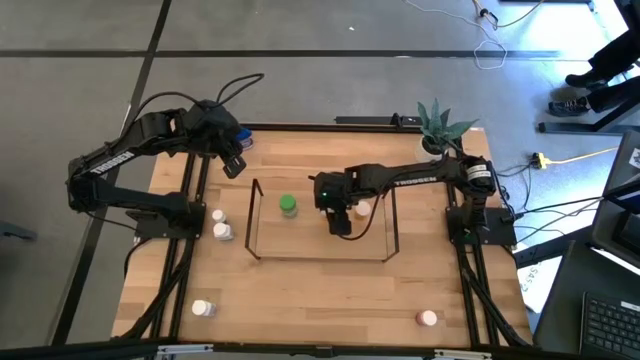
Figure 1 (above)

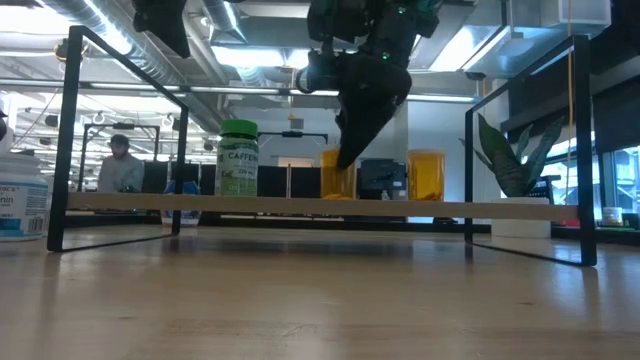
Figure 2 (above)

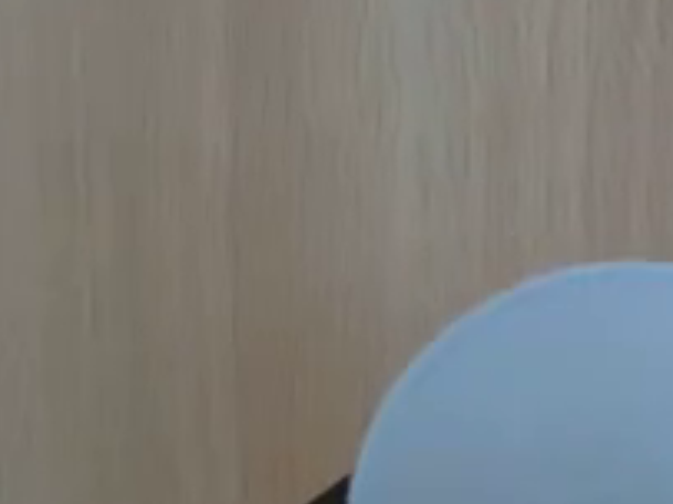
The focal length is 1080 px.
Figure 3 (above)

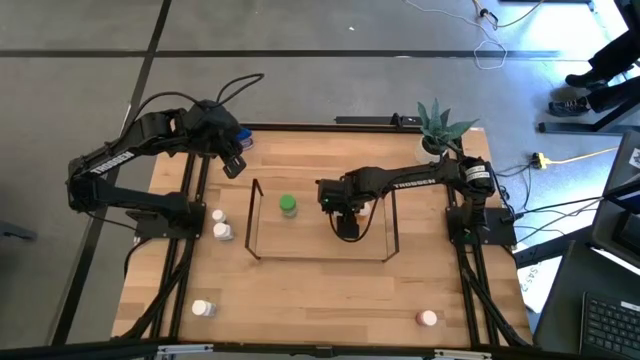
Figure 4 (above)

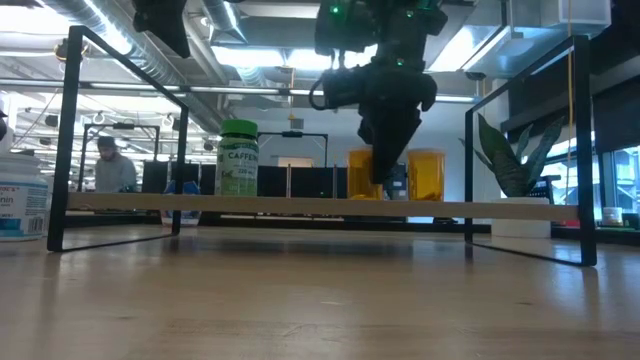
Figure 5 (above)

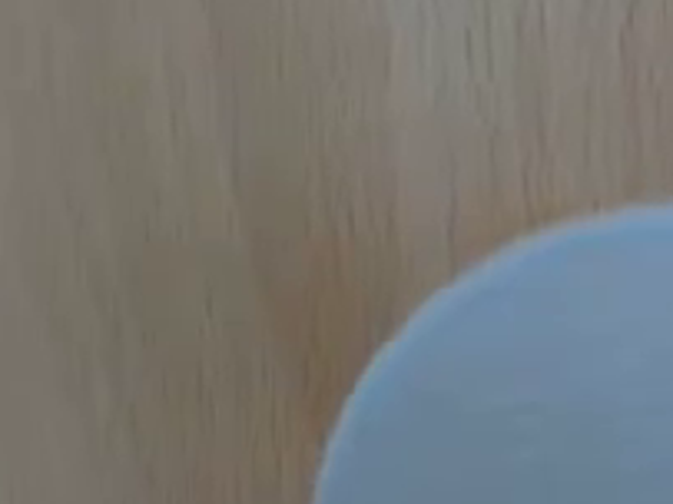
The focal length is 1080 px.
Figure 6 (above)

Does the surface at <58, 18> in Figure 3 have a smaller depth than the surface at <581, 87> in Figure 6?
No.
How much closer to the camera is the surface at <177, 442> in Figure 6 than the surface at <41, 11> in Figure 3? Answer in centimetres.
2.3
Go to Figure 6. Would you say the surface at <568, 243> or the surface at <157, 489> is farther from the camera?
surface at <157, 489>
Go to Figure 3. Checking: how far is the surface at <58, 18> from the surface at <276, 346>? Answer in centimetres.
5.5
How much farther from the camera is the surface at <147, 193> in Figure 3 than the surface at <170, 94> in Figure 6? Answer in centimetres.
2.2
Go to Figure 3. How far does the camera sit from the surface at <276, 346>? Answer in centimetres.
15.3
